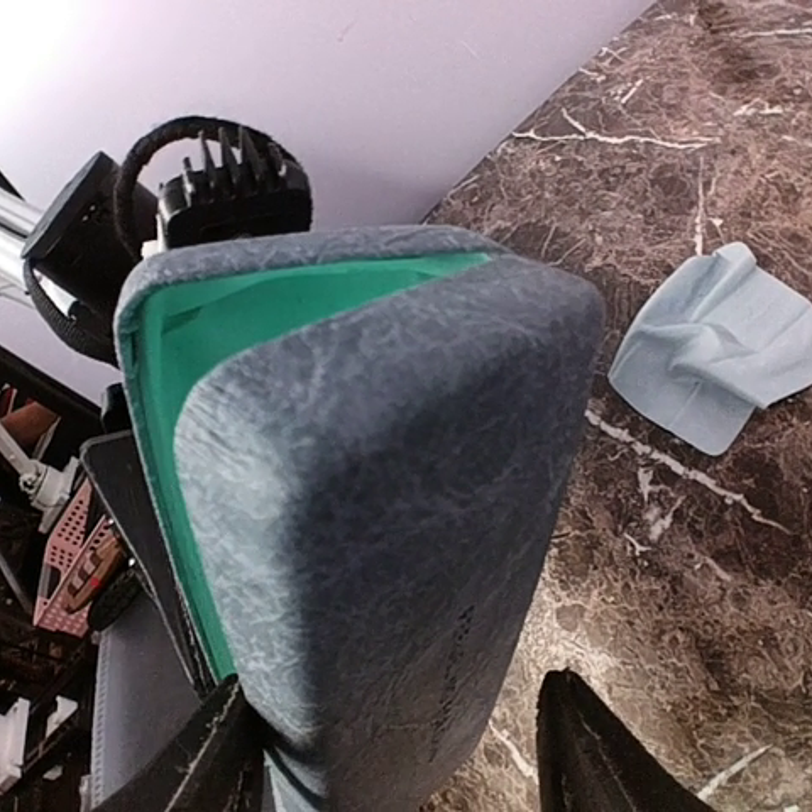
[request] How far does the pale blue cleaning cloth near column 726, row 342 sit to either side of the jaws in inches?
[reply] right by 6.9
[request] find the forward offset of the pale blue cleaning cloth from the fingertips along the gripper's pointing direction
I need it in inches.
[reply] 8.1
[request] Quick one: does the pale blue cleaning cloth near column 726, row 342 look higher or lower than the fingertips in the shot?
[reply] higher
